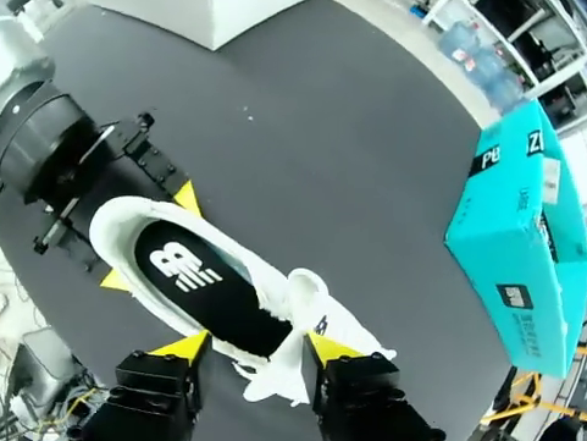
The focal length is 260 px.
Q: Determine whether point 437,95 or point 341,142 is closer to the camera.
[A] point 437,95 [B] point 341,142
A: B
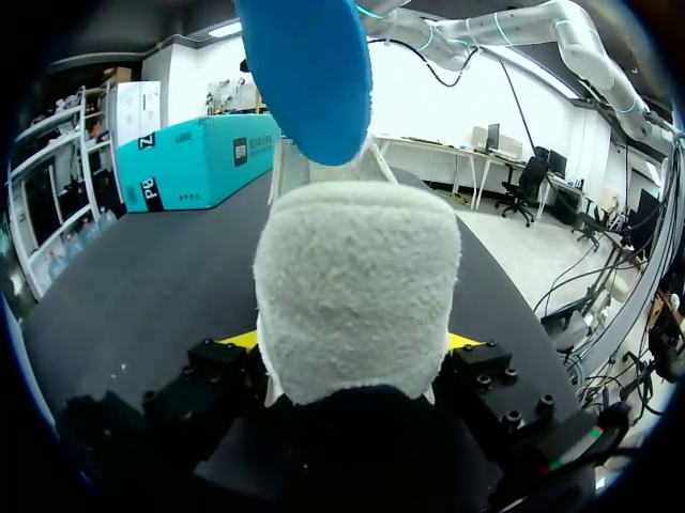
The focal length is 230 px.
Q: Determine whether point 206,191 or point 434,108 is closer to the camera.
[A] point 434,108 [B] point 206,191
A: B
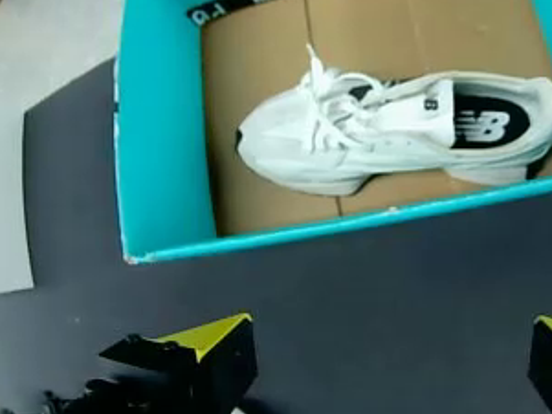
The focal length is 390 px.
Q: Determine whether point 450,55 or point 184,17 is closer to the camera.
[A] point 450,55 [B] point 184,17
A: A
